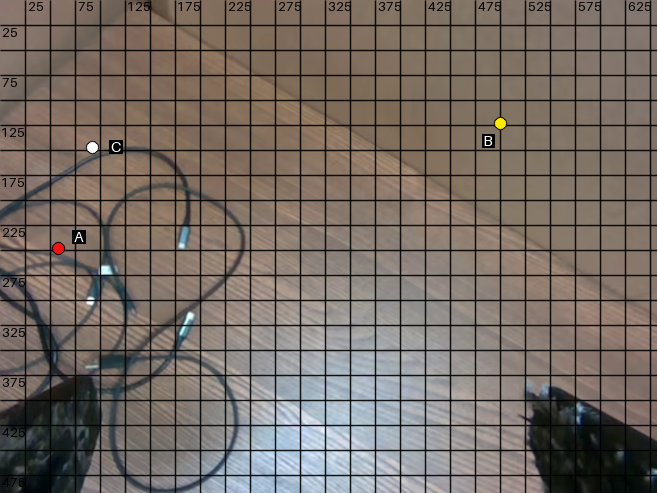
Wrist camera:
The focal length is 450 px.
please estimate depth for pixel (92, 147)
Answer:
It's 562 mm away.
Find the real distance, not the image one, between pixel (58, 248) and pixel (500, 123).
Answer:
Around 543 mm.
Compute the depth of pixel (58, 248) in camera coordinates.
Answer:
About 507 mm.
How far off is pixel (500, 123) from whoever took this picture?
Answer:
Around 539 mm.
